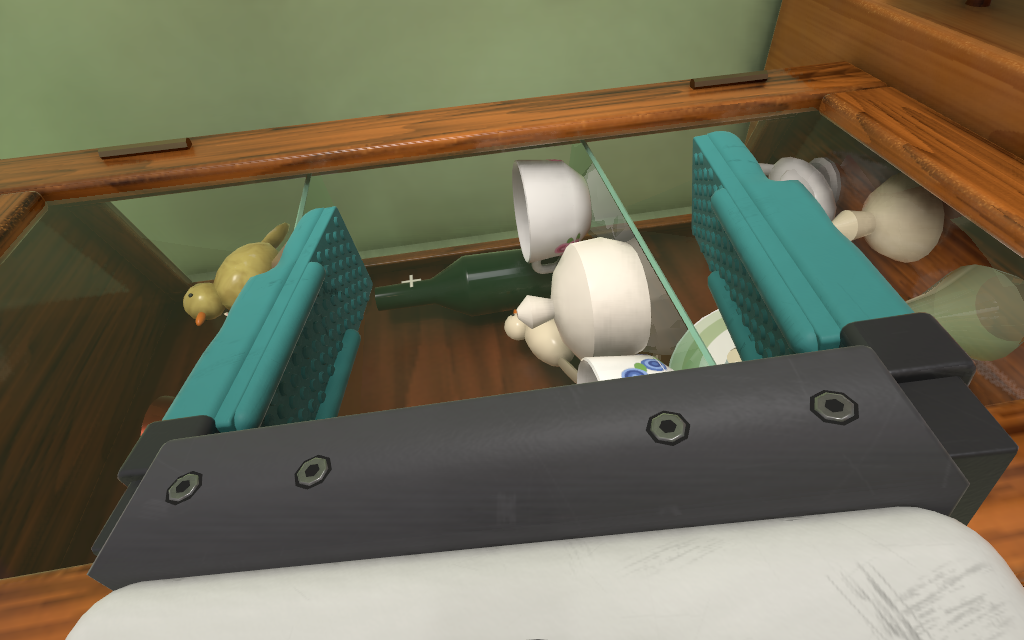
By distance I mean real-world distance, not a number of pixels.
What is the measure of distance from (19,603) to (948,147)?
24.45 inches

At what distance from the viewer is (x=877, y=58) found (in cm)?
53.1

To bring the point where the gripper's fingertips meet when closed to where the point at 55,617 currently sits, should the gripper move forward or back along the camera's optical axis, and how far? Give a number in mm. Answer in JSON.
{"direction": "forward", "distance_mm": 52}

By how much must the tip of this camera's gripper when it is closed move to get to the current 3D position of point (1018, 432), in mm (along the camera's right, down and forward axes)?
(223, 78, 88)

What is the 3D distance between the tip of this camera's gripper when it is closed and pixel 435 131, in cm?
37.3

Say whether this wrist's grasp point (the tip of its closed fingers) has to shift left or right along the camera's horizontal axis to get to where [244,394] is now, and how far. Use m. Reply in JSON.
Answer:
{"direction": "left", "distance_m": 0.049}

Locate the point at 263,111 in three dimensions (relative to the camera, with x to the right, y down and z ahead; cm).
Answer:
(-30.5, -25.6, 66.3)

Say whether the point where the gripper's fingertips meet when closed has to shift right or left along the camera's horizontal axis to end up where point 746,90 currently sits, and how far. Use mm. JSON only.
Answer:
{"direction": "right", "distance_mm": 224}

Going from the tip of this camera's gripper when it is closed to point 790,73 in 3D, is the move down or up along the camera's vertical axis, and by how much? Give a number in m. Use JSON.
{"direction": "up", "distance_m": 0.219}

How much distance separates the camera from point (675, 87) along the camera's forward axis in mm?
532

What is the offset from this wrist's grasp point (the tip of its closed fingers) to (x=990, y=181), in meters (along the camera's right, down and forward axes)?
(0.339, -0.070, 0.233)

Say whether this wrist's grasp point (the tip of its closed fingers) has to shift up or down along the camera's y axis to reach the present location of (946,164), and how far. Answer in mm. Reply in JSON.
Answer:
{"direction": "up", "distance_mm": 87}

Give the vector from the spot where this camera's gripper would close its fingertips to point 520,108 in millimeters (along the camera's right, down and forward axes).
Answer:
(7, -173, 364)

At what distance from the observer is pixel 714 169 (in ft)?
0.398

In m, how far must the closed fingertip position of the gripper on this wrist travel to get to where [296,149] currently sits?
0.397

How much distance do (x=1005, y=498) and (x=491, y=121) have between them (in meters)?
0.437

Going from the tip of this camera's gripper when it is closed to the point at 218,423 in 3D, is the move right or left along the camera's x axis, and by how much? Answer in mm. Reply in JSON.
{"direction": "left", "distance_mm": 52}

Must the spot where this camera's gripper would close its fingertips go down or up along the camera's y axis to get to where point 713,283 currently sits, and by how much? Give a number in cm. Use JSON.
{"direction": "down", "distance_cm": 2.0}

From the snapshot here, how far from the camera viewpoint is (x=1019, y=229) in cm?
34.9
